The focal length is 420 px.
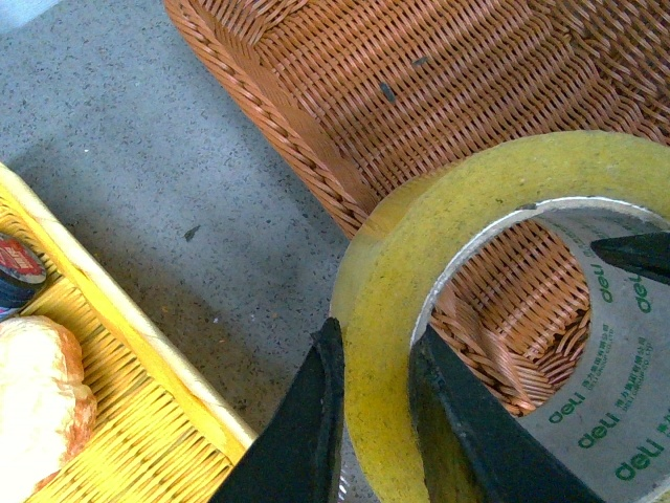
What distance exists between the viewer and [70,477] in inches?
9.56

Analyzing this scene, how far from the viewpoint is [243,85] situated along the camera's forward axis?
22.6 centimetres

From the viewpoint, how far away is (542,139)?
3.56 inches

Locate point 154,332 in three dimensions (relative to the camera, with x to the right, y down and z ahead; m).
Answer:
(-0.086, 0.035, 0.198)

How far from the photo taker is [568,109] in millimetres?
267

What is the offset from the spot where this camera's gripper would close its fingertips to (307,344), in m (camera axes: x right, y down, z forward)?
(-0.027, 0.035, 0.158)

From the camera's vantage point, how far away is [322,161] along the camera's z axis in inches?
8.51

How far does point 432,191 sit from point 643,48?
0.27 metres

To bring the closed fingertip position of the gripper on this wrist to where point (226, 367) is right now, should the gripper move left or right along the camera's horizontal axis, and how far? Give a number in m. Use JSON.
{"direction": "left", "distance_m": 0.077}

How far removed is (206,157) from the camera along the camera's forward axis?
0.29 meters

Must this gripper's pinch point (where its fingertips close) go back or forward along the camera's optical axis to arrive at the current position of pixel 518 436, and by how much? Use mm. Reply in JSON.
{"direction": "back", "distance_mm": 37}

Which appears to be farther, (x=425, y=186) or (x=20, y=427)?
(x=20, y=427)

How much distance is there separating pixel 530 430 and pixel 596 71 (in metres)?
0.25

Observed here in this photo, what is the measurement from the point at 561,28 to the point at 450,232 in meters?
0.27

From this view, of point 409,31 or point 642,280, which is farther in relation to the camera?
point 409,31

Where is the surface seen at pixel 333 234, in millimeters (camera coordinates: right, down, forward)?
(-1, -16, 272)

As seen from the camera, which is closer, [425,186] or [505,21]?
[425,186]

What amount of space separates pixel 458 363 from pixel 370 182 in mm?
196

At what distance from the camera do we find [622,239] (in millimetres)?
105

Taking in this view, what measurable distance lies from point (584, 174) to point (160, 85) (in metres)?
0.30

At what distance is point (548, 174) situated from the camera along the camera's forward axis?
0.298 feet

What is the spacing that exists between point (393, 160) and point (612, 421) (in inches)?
7.45

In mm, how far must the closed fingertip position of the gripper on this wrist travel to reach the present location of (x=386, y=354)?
11

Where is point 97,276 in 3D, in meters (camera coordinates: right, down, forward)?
(-0.117, 0.009, 0.206)

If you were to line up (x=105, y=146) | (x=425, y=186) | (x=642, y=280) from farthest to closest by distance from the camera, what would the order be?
1. (x=105, y=146)
2. (x=642, y=280)
3. (x=425, y=186)

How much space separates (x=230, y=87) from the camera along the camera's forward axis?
0.23m

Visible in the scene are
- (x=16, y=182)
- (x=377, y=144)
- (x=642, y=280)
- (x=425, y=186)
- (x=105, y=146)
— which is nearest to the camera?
(x=425, y=186)
